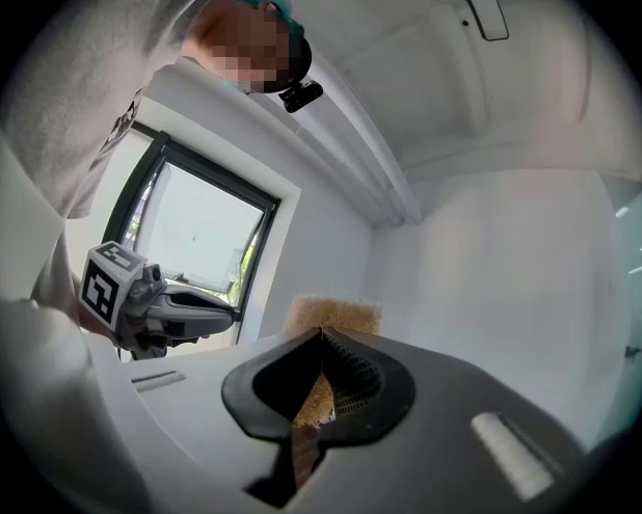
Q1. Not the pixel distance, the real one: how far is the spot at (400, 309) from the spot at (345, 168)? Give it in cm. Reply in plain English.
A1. Around 129.7 centimeters, point to point.

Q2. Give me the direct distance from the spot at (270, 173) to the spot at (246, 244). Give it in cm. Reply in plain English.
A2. I get 57.7 centimeters.

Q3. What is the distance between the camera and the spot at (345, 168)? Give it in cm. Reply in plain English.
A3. It's about 111.0 centimeters away.

